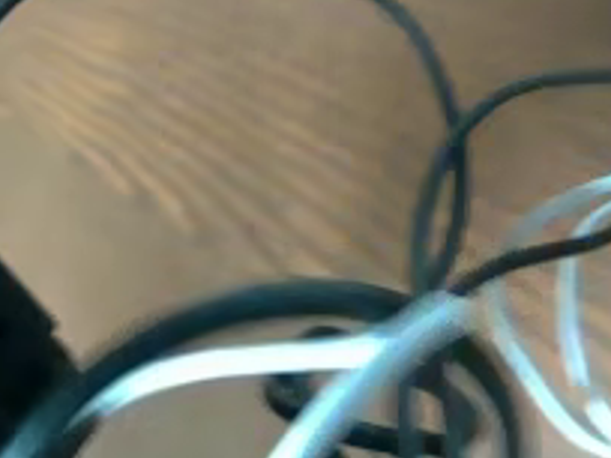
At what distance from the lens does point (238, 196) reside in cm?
47.6

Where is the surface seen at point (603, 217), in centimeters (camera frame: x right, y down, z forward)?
(10.0, -0.3, 35.3)

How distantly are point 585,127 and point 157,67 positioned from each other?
0.258m

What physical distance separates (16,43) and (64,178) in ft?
0.439

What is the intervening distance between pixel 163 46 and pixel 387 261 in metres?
0.210

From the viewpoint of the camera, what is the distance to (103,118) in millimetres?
568

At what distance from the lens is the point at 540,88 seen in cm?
38.1

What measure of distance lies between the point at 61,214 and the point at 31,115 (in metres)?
0.085

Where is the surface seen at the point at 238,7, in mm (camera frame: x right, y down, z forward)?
(-36, -113, 507)

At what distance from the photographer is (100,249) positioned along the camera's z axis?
543mm

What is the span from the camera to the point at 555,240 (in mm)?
363

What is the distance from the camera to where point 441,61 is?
413 millimetres

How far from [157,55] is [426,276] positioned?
0.756 feet

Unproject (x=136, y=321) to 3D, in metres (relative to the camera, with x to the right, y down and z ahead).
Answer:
(-0.090, 0.049, 0.506)

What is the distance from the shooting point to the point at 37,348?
0.199m

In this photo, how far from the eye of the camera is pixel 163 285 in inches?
19.68

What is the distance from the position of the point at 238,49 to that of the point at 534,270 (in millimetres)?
207

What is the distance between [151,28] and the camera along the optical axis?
55.4 cm
